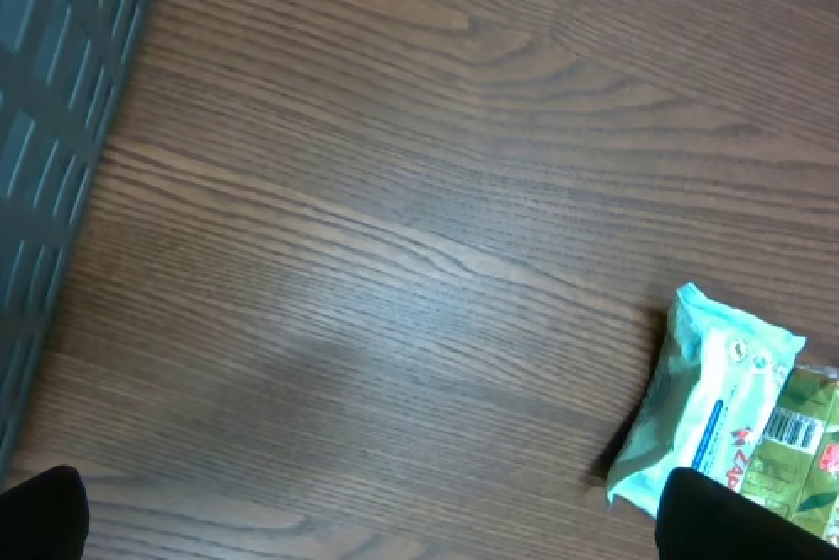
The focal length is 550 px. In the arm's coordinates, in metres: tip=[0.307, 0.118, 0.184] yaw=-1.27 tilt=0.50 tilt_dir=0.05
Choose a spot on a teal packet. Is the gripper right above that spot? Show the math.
Teal packet: pixel (728, 353)
Going straight down, the gripper lands at: (312, 378)
Error right in the picture ≈ 0.214 m
Error up in the picture ≈ 0.014 m
Picture right, in the arm's axes = (cos(yaw), sin(yaw)) = (cos(-1.27), sin(-1.27)) = (0.296, -0.955)
Picture up, in the arm's axes = (-sin(yaw), cos(yaw)) = (0.955, 0.296)
Move = error right * picture right + error up * picture up = 0.214 * (0.296, -0.955) + 0.014 * (0.955, 0.296) = (0.077, -0.200) m
Goal = tip + move = (0.307, 0.118) + (0.077, -0.200) = (0.384, -0.082) m
Distance to move = sqrt(0.077^2 + (-0.200)^2) = 0.214 m
Lined up (within 0.02 m)? 0.214 >= 0.02, so no
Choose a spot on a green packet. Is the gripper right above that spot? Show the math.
Green packet: pixel (822, 473)
Going straight down, the gripper lands at: (312, 378)
Error right in the picture ≈ 0.273 m
Error up in the picture ≈ -0.050 m
Picture right, in the arm's axes = (cos(yaw), sin(yaw)) = (cos(-1.27), sin(-1.27)) = (0.296, -0.955)
Picture up, in the arm's axes = (-sin(yaw), cos(yaw)) = (0.955, 0.296)
Move = error right * picture right + error up * picture up = 0.273 * (0.296, -0.955) + (-0.050) * (0.955, 0.296) = (0.033, -0.276) m
Goal = tip + move = (0.307, 0.118) + (0.033, -0.276) = (0.340, -0.158) m
Distance to move = sqrt(0.033^2 + (-0.276)^2) = 0.278 m
Lined up (within 0.02 m)? 0.278 >= 0.02, so no
